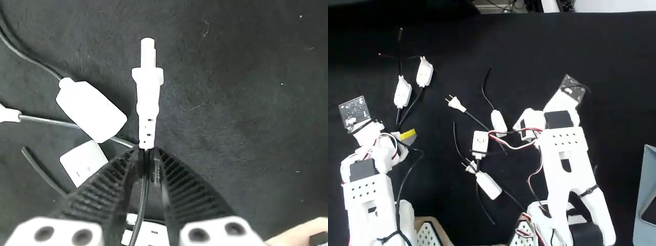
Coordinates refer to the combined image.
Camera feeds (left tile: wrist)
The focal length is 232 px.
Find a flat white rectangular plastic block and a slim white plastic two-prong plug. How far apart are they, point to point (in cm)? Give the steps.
Flat white rectangular plastic block: pixel (84, 163), depth ≈ 19.1 cm
Slim white plastic two-prong plug: pixel (147, 102), depth ≈ 11.4 cm
Offset in the image plane ≈ 7.1 cm
Depth offset = 19.1 - 11.4 = 7.7 cm
Straight-line distance = √(offset in the image plane² + depth offset²) = √(7.1² + 7.7²) = 10.5 cm
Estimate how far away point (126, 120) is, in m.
0.179
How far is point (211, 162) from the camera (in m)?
0.183
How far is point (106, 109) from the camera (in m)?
0.171
